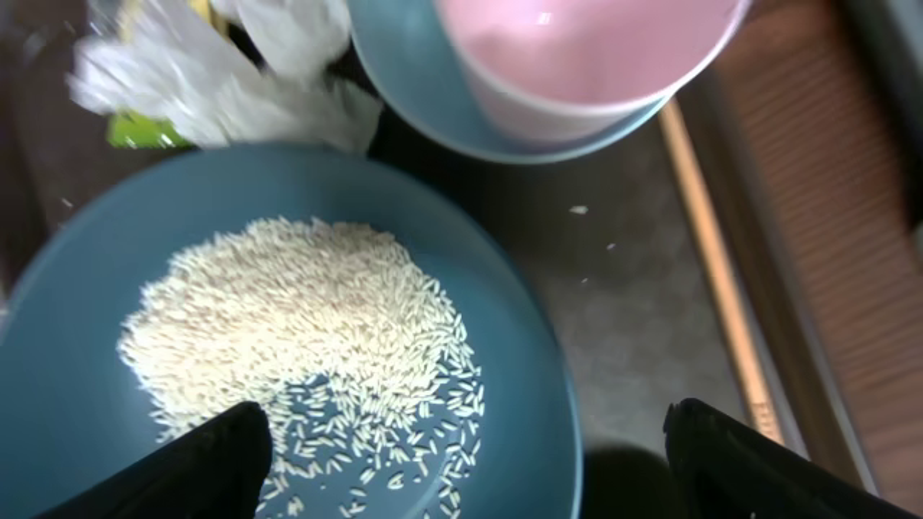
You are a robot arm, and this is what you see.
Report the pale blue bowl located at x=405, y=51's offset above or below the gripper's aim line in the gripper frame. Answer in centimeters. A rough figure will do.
up: 7

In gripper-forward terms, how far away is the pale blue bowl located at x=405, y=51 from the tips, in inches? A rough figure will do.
4

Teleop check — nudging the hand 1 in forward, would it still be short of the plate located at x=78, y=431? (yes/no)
Yes

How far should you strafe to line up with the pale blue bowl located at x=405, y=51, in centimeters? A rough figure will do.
left: 2

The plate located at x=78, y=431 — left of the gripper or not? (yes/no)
Yes

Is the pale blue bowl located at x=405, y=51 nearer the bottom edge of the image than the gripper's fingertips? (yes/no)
No

